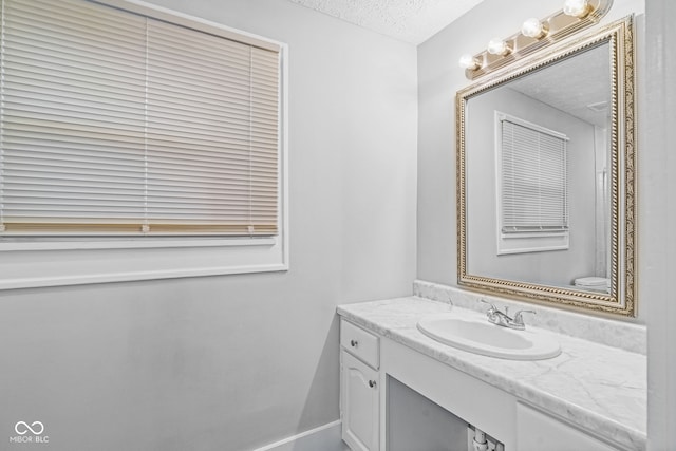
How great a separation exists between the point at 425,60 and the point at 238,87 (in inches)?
47.3

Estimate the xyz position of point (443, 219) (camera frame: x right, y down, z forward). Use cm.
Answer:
(62, -4, 202)

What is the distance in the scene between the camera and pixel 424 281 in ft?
7.06

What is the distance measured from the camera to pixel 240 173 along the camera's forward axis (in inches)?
65.1

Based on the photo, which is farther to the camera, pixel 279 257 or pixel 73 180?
pixel 279 257

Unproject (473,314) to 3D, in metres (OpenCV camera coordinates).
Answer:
(0.69, 0.45, 1.75)

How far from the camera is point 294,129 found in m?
1.79

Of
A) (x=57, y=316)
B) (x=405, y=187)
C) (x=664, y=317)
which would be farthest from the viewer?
(x=405, y=187)

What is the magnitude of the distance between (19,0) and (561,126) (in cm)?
218

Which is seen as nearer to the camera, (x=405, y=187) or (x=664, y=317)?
(x=664, y=317)

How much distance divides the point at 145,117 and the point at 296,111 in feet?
2.32

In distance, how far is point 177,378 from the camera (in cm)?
152

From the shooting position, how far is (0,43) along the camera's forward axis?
4.04ft

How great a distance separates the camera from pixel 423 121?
2.16 metres

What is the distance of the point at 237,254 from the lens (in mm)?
1659

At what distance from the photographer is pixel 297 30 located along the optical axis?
1.81 meters

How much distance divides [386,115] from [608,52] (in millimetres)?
1078

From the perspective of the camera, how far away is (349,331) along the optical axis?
5.97 ft

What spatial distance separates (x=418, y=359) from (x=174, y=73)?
161 cm

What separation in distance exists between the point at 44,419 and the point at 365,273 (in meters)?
1.53

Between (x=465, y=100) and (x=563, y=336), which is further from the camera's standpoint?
(x=465, y=100)

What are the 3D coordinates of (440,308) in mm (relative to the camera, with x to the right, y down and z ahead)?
(564, 457, 1871)

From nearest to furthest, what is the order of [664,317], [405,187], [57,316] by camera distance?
[664,317] < [57,316] < [405,187]
